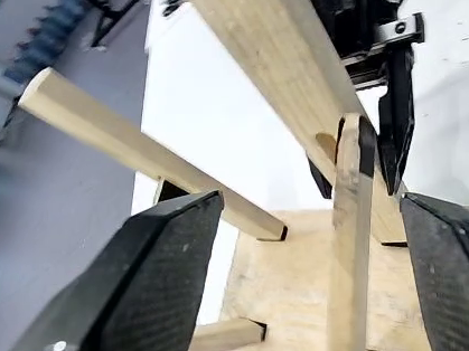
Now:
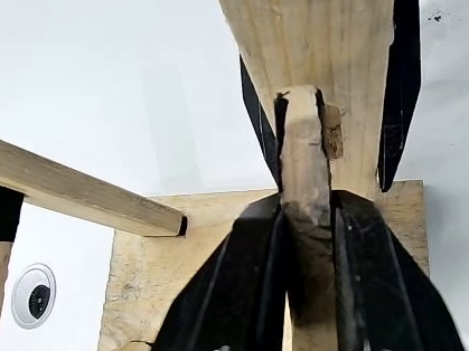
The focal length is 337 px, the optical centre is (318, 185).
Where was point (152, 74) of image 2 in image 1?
[281, 159]
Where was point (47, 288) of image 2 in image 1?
hidden
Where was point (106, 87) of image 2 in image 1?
[249, 173]
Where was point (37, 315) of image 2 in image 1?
hidden
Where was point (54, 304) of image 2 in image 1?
hidden
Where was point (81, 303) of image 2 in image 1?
hidden
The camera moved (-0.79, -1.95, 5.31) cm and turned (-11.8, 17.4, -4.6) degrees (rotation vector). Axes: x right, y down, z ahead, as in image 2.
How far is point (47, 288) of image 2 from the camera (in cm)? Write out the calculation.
Match in image 1: hidden, so can't triangulate
Estimated depth ≈ 28.6 cm
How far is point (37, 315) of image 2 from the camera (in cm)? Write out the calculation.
Match in image 1: hidden, so can't triangulate
Estimated depth ≈ 28.3 cm
